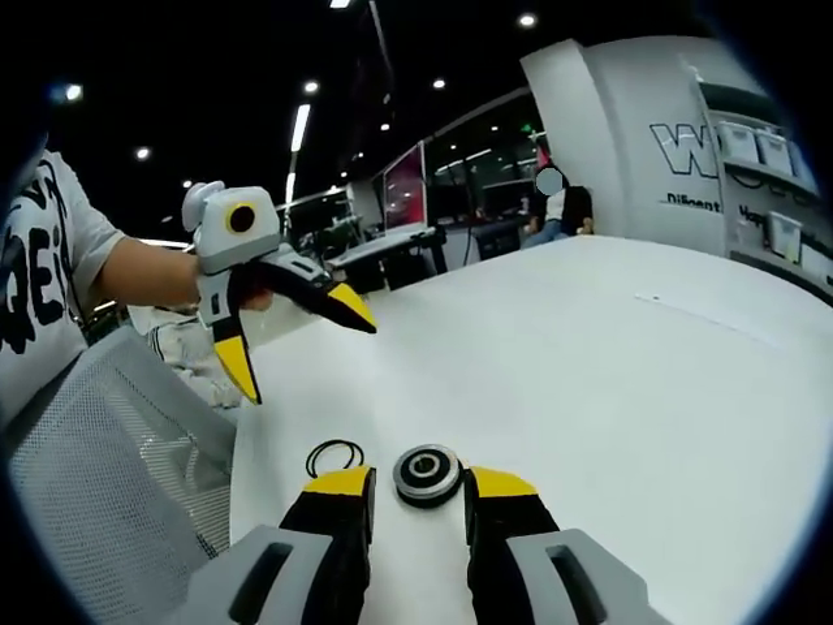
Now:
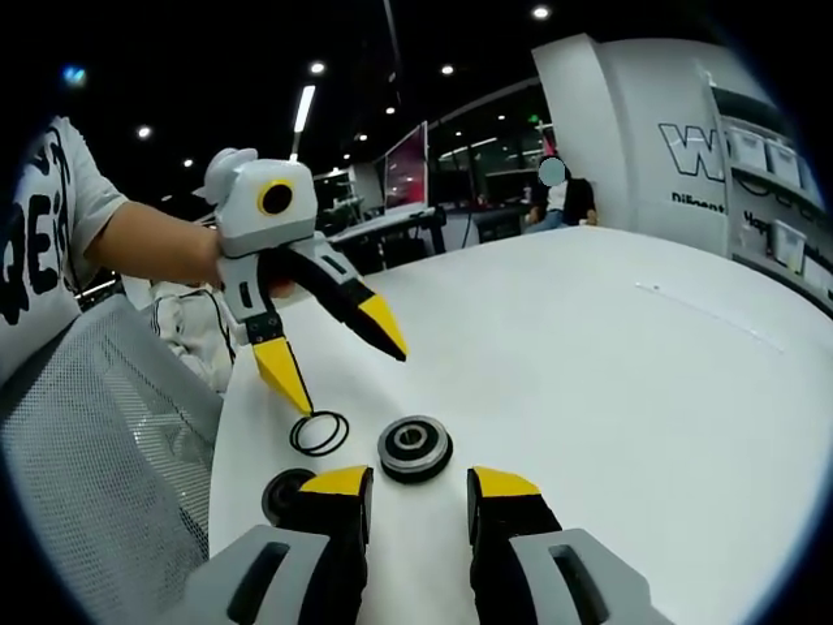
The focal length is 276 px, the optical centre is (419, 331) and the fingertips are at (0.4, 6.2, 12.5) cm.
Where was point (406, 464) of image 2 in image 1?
[420, 491]
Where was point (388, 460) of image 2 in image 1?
[403, 487]
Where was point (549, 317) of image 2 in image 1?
[551, 334]
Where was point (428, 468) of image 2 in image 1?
[440, 494]
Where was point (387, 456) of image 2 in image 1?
[402, 483]
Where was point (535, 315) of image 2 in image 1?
[537, 333]
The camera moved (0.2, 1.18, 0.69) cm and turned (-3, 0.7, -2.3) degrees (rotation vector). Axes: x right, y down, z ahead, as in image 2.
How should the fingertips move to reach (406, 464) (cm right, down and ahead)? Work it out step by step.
Same point in image 1: (420, 491)
Lens distortion: too large to triangulate
Depth by eye ≈ 13.7 cm
Right of the camera ≈ -0.7 cm
Down from the camera ≈ 7.2 cm
Offset = (right, down, depth) - fingertips = (-0.7, 7.2, 13.7) - (0.4, 6.2, 12.5) = (-1.1, 1.0, 1.2) cm
Is that point where the fingertips would close? maybe
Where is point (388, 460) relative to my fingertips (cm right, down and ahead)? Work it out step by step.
Same point in image 1: (403, 487)
Lens distortion: too large to triangulate
Depth by eye ≈ 14.1 cm
Right of the camera ≈ -1.7 cm
Down from the camera ≈ 7.2 cm
Offset = (right, down, depth) - fingertips = (-1.7, 7.2, 14.1) - (0.4, 6.2, 12.5) = (-2.1, 1.0, 1.6) cm
Is that point where the fingertips would close? no
